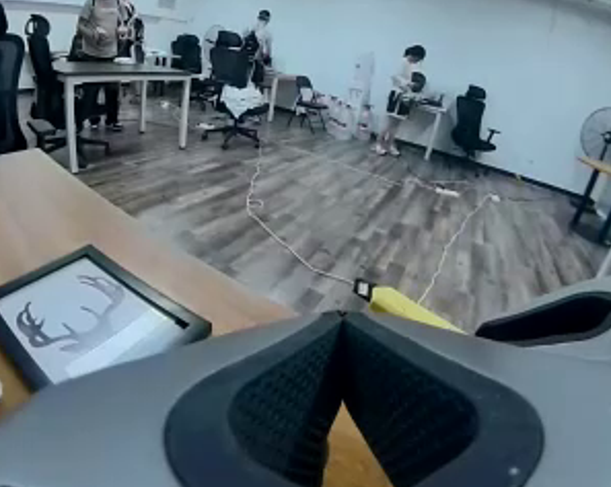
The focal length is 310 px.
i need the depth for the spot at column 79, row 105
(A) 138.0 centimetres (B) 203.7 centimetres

B

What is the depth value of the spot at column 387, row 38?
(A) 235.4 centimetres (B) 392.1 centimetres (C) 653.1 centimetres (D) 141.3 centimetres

B

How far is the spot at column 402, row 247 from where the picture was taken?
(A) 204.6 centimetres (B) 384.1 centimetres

A

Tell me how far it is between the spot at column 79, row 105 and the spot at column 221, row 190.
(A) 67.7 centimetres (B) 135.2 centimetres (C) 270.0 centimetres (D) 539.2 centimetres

B

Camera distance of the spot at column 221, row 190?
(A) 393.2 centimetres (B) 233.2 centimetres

B

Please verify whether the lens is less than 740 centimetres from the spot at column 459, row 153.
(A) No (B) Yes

B

